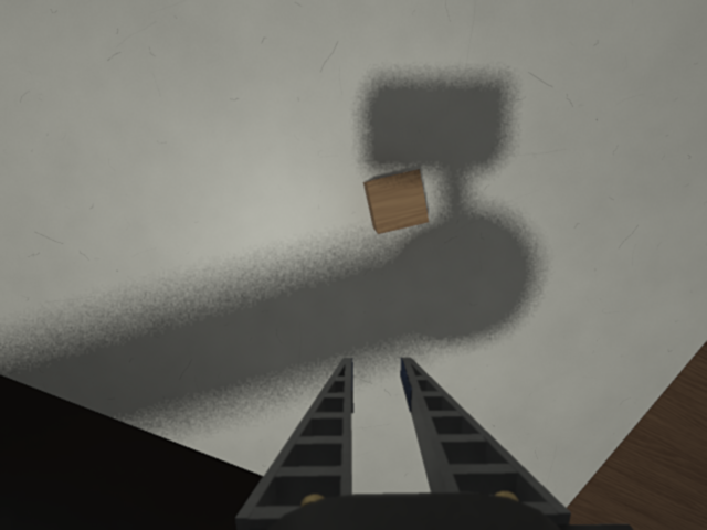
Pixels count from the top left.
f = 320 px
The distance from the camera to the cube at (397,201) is 6.3 in.
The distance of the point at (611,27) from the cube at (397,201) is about 5.8 in.
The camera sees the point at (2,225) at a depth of 7.2 in.
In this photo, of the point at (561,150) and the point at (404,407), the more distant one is the point at (404,407).
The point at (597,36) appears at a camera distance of 6.7 in.
